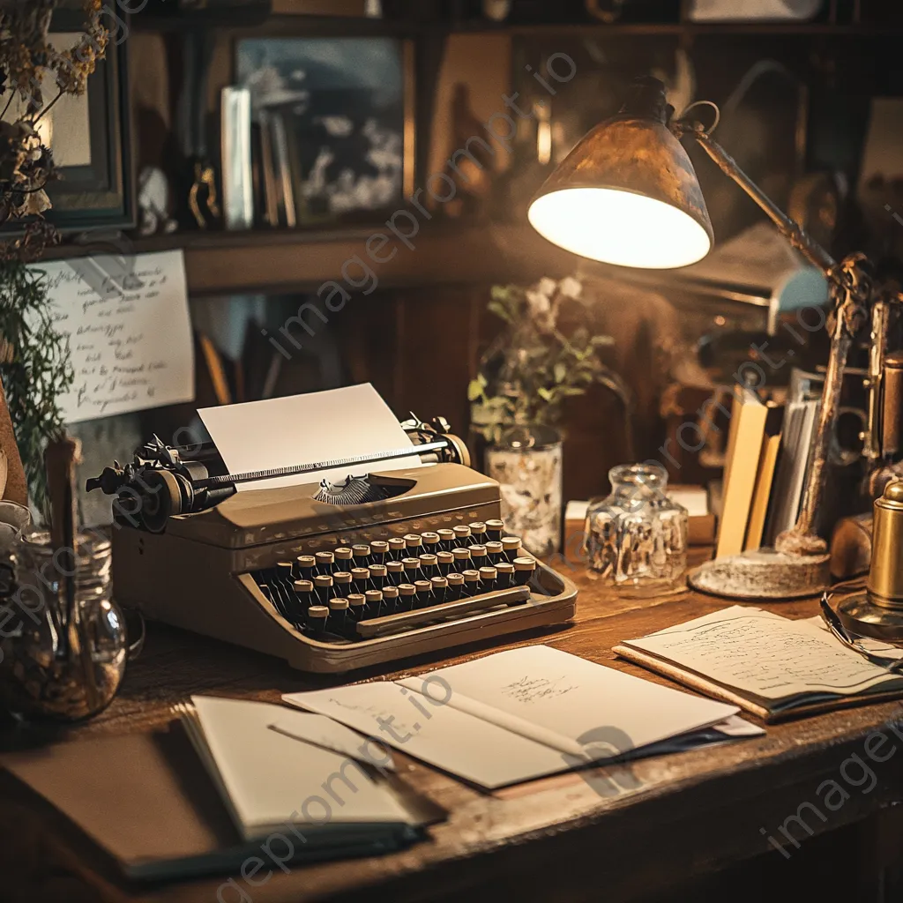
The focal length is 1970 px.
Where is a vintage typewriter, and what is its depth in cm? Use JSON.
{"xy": [328, 555], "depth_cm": 156.2}
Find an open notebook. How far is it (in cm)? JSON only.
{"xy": [526, 714], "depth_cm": 144.0}
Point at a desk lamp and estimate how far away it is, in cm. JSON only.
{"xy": [675, 228], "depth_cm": 174.1}
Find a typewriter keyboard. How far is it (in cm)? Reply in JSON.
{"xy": [401, 584], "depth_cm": 158.2}
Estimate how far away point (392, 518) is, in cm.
161.4
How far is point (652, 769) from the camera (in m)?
1.39
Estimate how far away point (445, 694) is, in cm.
148.0
